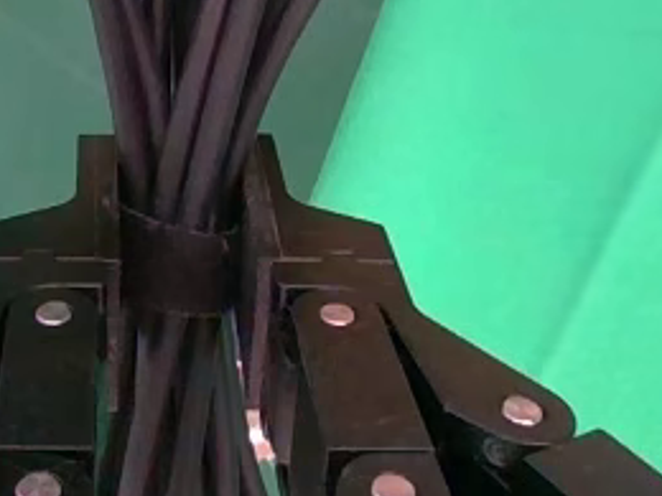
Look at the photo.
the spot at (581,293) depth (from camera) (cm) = 44
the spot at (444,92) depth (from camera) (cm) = 44
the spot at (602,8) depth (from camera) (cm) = 40
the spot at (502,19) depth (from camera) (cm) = 42
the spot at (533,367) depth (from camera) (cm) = 46
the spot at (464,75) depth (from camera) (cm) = 44
